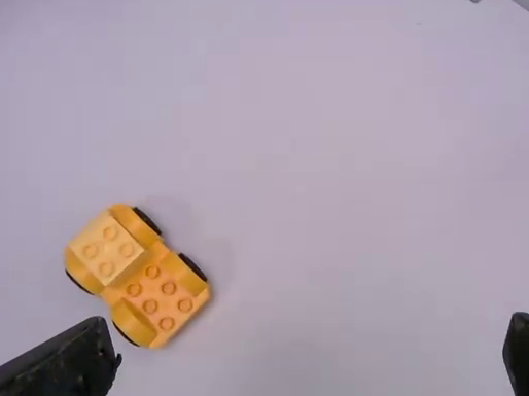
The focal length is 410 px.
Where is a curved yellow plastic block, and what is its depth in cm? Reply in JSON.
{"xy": [118, 258], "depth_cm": 25.3}
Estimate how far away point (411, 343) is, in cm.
28.5
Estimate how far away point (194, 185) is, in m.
0.312
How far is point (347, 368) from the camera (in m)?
0.277
